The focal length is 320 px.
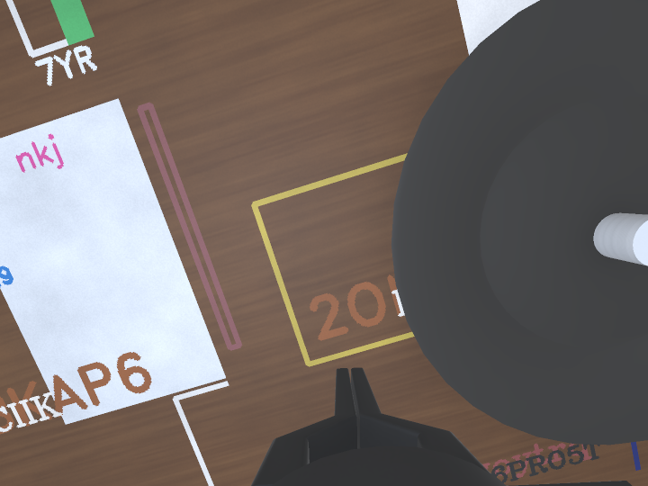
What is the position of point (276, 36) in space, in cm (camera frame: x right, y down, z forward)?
(-2.2, -9.5, 14.7)

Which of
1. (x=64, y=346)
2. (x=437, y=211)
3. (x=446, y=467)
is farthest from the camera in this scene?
(x=64, y=346)

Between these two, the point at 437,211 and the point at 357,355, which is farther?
the point at 357,355

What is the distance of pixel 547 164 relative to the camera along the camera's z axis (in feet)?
0.498

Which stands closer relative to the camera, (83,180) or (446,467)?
(446,467)

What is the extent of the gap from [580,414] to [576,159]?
0.127 meters

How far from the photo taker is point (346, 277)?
0.540ft

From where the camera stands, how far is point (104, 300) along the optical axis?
16.6 centimetres

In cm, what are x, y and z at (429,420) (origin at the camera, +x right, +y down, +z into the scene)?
(5.9, 9.9, 17.7)

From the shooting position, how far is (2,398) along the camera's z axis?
0.175 m

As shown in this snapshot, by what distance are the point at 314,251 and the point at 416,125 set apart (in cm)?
7.9

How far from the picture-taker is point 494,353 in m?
0.159

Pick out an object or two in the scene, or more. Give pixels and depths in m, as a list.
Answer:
- cylinder (624,238): 0.141 m
- plate (533,222): 0.156 m

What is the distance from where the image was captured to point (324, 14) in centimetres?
14.6

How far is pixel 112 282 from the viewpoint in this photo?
165mm

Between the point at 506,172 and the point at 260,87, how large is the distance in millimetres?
124

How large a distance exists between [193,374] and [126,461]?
0.220ft

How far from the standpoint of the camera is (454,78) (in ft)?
0.441
